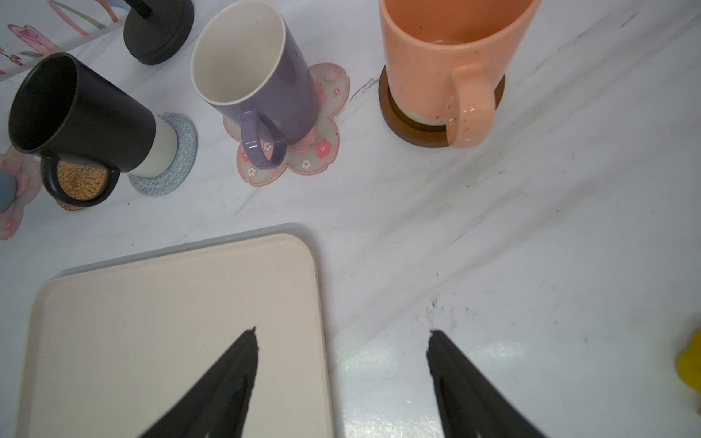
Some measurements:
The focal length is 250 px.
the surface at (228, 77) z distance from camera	22.6 cm.
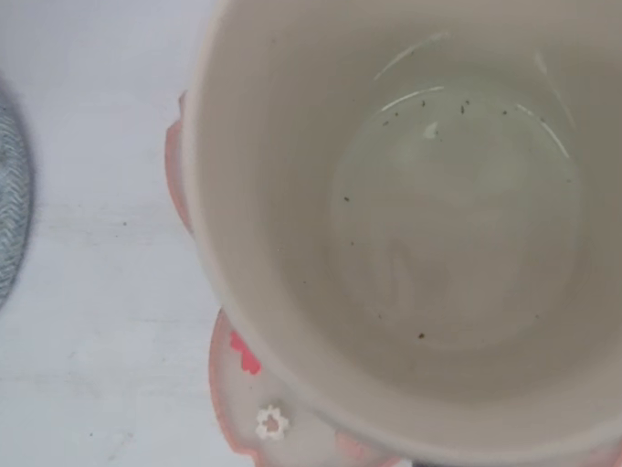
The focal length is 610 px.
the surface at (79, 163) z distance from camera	19.4 cm.
